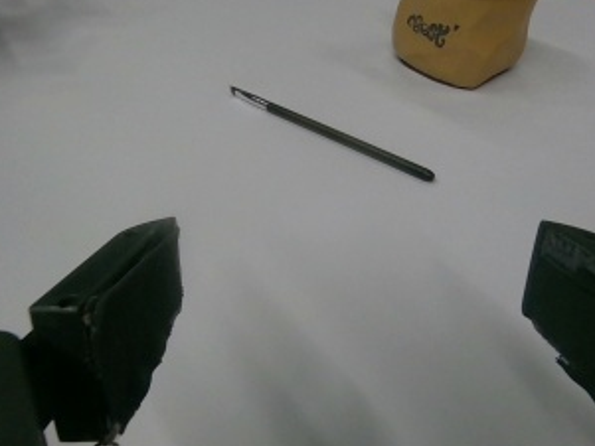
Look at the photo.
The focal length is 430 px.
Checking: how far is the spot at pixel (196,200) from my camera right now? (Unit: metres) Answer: around 0.222 metres
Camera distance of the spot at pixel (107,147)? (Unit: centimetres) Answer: around 26.1 centimetres
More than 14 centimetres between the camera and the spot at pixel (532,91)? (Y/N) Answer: Y
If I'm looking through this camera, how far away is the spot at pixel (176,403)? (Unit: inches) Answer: around 6.0 inches
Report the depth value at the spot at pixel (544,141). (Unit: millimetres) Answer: around 232 millimetres
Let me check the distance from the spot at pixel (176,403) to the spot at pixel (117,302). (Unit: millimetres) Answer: around 100 millimetres
